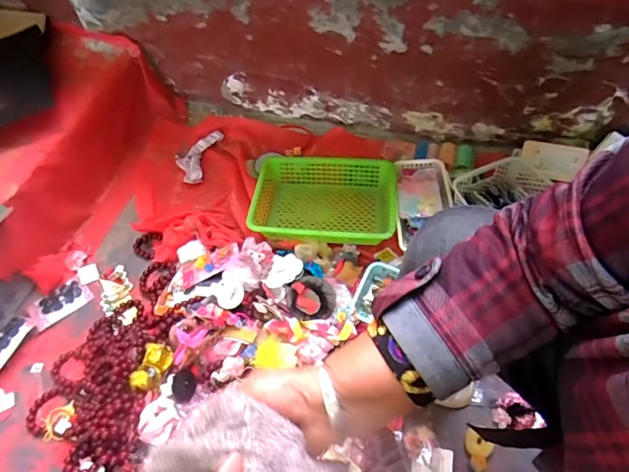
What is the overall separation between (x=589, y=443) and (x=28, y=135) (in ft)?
3.931

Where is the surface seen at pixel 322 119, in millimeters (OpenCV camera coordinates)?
(23, -344, 1200)

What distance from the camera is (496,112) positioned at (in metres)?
0.992

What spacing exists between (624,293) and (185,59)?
1215 mm

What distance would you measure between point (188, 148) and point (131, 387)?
704 mm

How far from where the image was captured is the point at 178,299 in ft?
2.919

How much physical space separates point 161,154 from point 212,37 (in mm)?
351

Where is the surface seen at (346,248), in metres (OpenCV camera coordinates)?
(0.074, 0.028, 0.922)

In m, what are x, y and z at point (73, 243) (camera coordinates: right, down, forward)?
(-0.599, 0.020, 1.026)

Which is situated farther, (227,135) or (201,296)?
(227,135)

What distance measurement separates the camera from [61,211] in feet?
3.336

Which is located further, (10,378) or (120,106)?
(120,106)

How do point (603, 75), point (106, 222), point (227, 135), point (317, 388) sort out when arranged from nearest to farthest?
point (317, 388) < point (603, 75) < point (106, 222) < point (227, 135)

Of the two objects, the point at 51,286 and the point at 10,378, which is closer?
the point at 10,378

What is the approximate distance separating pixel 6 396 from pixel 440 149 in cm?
114.3

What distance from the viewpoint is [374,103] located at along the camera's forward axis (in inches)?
42.69

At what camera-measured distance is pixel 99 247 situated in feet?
3.357

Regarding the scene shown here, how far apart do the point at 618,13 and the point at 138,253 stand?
1097 millimetres

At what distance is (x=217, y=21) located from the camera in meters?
1.049

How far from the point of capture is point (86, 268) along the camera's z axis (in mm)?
993

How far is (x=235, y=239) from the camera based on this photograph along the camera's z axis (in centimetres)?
95.4

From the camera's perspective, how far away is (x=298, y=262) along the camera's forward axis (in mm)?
811

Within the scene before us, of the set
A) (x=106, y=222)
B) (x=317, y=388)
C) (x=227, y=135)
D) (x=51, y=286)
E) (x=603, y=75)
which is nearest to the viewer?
(x=317, y=388)
